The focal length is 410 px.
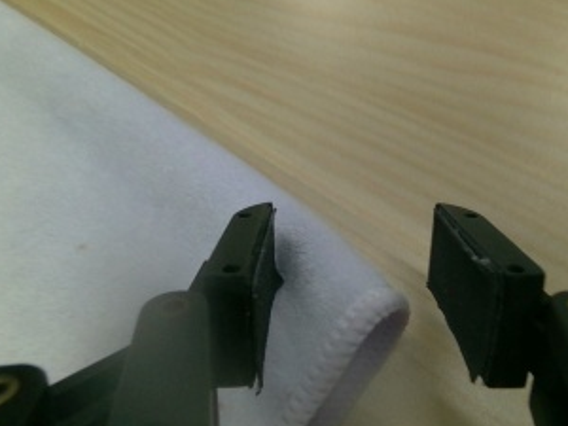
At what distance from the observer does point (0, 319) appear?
117 millimetres

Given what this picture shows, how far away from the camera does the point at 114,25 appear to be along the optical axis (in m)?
0.19

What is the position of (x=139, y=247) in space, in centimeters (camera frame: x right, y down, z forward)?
(-4.2, 1.0, 12.5)

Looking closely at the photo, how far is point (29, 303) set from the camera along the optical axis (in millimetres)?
119

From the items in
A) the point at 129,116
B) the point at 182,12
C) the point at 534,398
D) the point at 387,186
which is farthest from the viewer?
the point at 182,12

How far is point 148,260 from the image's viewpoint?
121mm

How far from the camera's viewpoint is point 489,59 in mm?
153

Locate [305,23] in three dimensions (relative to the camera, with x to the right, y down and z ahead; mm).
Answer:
(10, -82, 177)

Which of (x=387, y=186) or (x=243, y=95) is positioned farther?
(x=243, y=95)

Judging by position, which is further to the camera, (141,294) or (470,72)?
(470,72)

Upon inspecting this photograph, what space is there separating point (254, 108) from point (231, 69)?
0.080 feet

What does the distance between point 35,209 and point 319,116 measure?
4.06 inches

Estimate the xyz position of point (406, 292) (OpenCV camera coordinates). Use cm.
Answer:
(3.6, 2.3, 11.9)

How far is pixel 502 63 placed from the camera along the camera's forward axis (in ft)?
0.50

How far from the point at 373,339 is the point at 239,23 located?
0.493 feet

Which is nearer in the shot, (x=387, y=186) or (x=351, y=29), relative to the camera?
(x=387, y=186)

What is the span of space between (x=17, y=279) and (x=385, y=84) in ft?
0.46

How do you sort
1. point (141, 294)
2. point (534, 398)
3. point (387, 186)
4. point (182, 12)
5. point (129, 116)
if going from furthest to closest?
point (182, 12)
point (129, 116)
point (387, 186)
point (141, 294)
point (534, 398)

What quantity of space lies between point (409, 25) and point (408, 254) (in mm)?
102

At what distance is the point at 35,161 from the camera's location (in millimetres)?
160

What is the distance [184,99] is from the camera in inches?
6.56

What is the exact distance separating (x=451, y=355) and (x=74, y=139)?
15.0cm

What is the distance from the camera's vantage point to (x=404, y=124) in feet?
0.48
